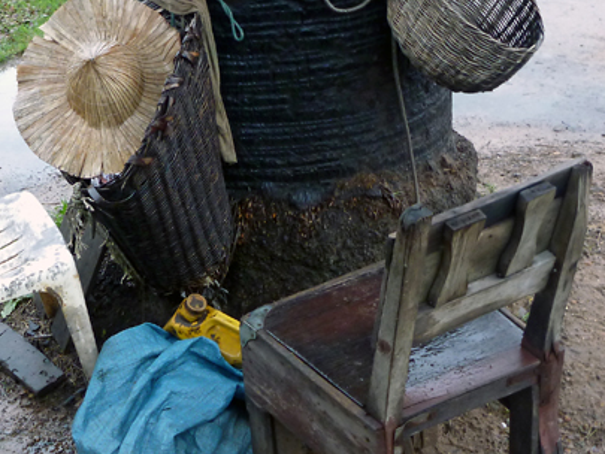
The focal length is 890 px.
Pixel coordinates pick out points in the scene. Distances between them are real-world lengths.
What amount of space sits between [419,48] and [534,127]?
113 inches

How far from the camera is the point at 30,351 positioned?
3488 millimetres

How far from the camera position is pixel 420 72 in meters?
3.33

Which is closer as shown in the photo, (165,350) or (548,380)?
(548,380)

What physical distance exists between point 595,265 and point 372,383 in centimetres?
233

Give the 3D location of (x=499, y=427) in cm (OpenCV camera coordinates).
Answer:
(68, 70, 319)

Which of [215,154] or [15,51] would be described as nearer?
[215,154]

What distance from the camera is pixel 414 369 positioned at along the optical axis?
2.39 metres

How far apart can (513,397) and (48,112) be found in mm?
1710

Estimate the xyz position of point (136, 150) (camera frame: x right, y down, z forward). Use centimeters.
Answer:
(-52, -24, 278)

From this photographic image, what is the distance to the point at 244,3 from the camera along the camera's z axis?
3.08 metres

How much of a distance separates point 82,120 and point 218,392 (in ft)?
3.30

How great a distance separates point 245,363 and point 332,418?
39 cm

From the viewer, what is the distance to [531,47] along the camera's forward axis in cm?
303

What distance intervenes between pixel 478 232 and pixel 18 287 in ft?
5.37

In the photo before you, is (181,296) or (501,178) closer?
(181,296)

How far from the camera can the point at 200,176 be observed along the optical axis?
287 centimetres

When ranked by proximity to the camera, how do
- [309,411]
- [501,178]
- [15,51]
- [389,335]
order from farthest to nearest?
[15,51]
[501,178]
[309,411]
[389,335]

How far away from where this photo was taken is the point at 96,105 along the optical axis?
2.88 metres

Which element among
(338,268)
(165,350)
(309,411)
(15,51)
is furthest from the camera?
(15,51)

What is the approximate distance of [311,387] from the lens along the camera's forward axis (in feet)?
7.60

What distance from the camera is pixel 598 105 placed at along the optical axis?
233 inches

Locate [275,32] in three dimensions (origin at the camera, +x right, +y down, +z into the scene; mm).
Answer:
(-97, -667, 3101)
